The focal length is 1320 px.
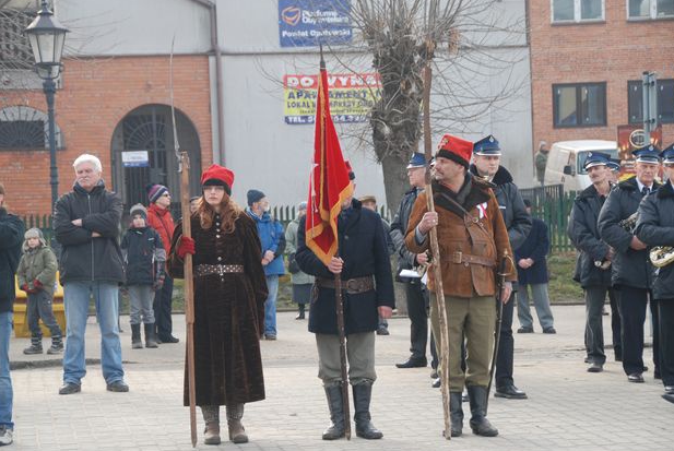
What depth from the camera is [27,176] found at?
33.4m

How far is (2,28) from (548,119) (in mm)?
17717

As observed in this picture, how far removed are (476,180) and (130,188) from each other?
2590 centimetres

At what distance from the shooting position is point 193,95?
3410cm

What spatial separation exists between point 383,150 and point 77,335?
11.0 meters

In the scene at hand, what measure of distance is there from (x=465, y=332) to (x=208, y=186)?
6.88ft

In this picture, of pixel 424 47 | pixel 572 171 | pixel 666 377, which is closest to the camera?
pixel 666 377

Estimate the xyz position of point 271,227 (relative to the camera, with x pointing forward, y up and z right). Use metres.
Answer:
(17.62, -0.03, -0.88)

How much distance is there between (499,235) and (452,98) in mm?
19332

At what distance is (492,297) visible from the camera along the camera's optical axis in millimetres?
9327

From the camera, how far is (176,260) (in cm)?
923

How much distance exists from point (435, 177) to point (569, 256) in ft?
57.6

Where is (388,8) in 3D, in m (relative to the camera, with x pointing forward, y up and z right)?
(22.40, 3.69, 0.87)

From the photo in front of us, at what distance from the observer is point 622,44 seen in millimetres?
38365

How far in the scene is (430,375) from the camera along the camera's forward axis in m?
12.7

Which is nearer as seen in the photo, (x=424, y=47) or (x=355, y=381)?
(x=355, y=381)

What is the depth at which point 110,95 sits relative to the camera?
33540 millimetres

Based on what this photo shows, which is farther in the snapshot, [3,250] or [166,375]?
[166,375]

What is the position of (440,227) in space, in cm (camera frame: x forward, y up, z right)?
(926, -2, 73)

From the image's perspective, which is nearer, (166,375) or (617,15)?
(166,375)

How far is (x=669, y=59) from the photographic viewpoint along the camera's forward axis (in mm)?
38552

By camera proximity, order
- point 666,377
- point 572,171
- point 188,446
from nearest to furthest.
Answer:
1. point 188,446
2. point 666,377
3. point 572,171

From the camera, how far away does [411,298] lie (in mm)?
13685
